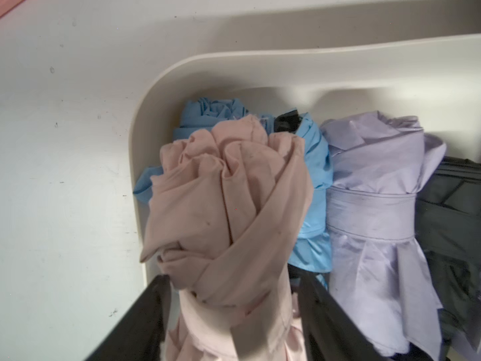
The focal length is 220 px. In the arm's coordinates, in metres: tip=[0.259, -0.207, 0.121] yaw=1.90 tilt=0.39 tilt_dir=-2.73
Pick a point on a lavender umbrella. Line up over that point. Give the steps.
Lavender umbrella: at (376, 186)
Spot straight below the gripper: (239, 205)
Gap right in the image: about 0.085 m
Gap up in the image: about 0.029 m
Image right, in the arm's axes = (cos(yaw), sin(yaw)) = (cos(1.90), sin(1.90)) = (-0.323, 0.946)
Image up, in the arm's axes = (-sin(yaw), cos(yaw)) = (-0.946, -0.323)
Move = gap right * image right + gap up * image up = 0.085 * (-0.323, 0.946) + 0.029 * (-0.946, -0.323) = (-0.055, 0.071) m
Goal = tip + move = (0.259, -0.207) + (-0.055, 0.071) = (0.204, -0.136) m
Length of the move = sqrt((-0.055)^2 + 0.071^2) = 0.090 m
Lined up to begin with (within 0.02 m)? 0.090 >= 0.02, so no
